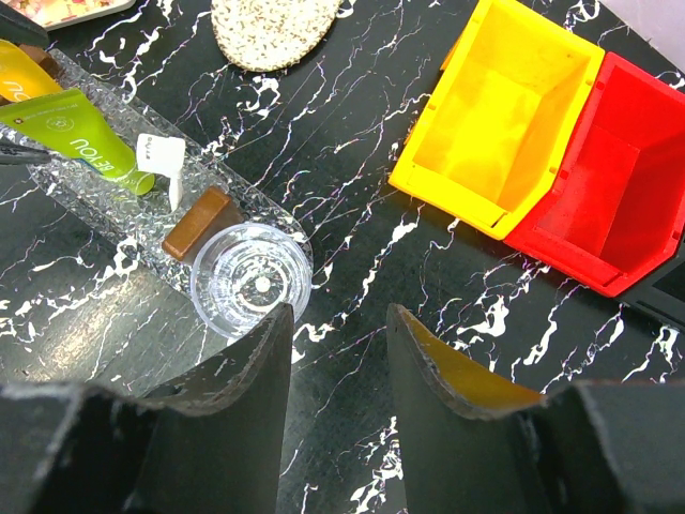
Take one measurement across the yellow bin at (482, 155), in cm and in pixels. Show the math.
Real size ≈ 18.2 cm
Opposite edges: (455, 214), (547, 21)
Apparent size = √((547 − 455)² + (214 − 21)²) = 214 px
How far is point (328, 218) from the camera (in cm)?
39.9
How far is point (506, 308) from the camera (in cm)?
41.0
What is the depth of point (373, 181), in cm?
40.7
